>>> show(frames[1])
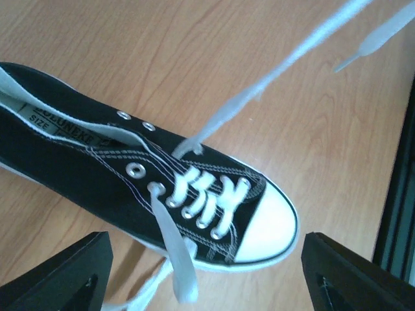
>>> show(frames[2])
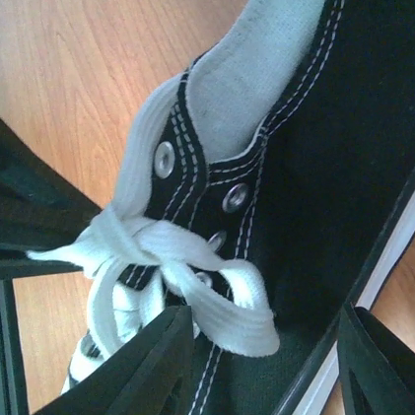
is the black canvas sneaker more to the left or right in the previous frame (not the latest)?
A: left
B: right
A
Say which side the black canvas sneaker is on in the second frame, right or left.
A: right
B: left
A
